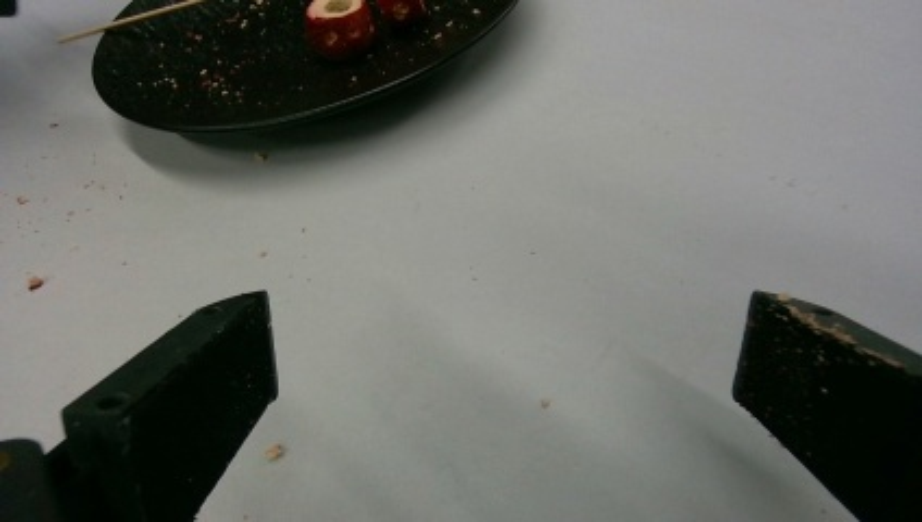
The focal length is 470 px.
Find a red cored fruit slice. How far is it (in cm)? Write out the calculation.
Location: (344, 44)
Opposite edges: (307, 30), (375, 30)
Size in pixels = 375 - 307 = 68 px
Actual size ≈ 2.8 cm
Distance = focal length * actual size / size in pixels = 470 * 2.8 / 68 = 19.4 cm
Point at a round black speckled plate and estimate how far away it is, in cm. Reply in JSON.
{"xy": [209, 70], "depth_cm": 21.7}
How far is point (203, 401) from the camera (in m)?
0.066
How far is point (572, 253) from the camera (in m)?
0.141
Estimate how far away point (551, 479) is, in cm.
10.6
